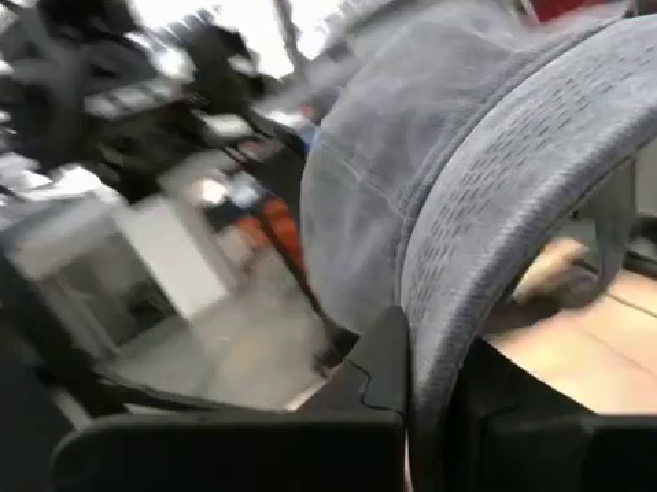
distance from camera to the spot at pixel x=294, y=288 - 300.8cm
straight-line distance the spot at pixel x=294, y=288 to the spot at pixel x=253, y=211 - 61.1cm
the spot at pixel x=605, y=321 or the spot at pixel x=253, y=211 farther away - the spot at pixel x=253, y=211
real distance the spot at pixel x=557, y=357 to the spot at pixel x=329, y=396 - 53.9cm
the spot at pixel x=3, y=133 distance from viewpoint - 25.0cm
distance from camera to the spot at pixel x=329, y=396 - 6.2cm
